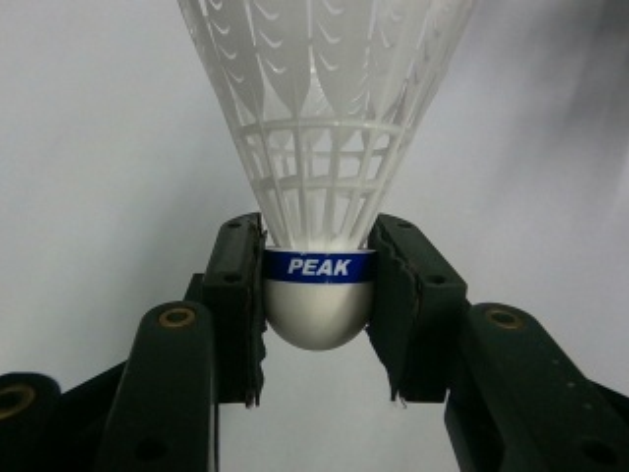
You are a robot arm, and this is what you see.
Operator: How far away from the viewer does the shuttlecock near 317,197 sit? Reply in plain English.
Robot: Somewhere near 7.2 cm.
Operator: Quick one: depth of the spot at pixel 480,254? Reply in plain English.
Robot: Roughly 25.2 cm.
Operator: does the camera sit more than 34 cm from the spot at pixel 87,197
Robot: nope
Operator: Distance from camera to the spot at pixel 606,429: does it exceed 10 cm?
Robot: nope
Operator: Using depth, how far is the spot at pixel 606,429 from the shuttlecock near 317,197? Reply in plain English.
Robot: Roughly 4.8 cm in a straight line.
Operator: At what distance from the camera does the spot at pixel 362,398 appear? Reply in plain English.
Robot: Around 22.6 cm.
Operator: depth of the spot at pixel 555,337
Reply in plain English.
Robot: 24.4 cm, roughly.
